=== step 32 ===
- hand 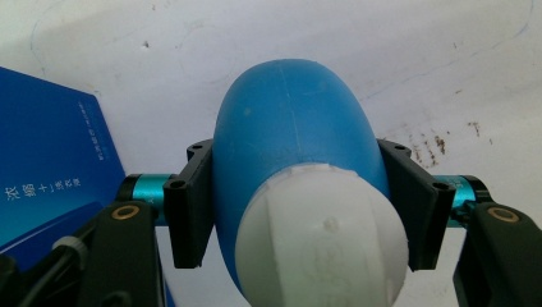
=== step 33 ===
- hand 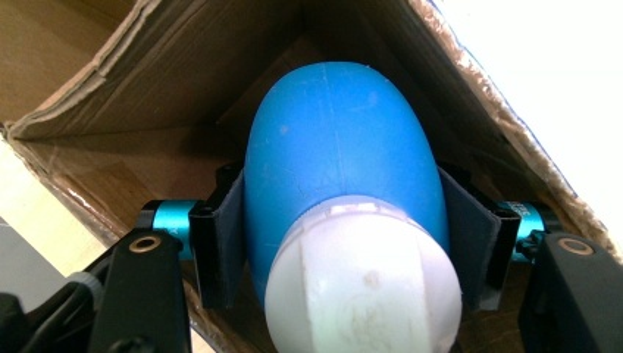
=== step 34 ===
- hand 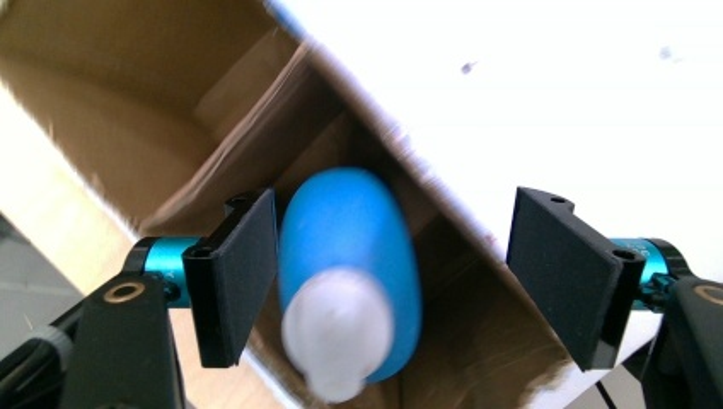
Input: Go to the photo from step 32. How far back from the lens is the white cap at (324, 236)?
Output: 54 mm
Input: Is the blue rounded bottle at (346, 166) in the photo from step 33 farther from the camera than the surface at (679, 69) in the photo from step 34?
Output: no
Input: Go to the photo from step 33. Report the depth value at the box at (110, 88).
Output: 86 mm
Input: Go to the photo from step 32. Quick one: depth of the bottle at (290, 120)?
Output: 85 mm
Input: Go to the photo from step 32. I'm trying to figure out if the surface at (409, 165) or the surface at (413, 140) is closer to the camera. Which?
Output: the surface at (409, 165)
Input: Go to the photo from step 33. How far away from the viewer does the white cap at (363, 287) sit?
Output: 55 mm
